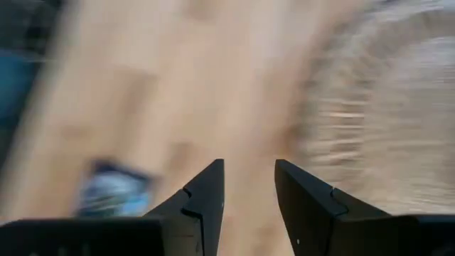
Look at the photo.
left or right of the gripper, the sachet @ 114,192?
The answer is left.
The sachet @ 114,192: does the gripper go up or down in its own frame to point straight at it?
You'd move down.
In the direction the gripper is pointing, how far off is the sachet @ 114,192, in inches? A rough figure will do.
4 inches or so.
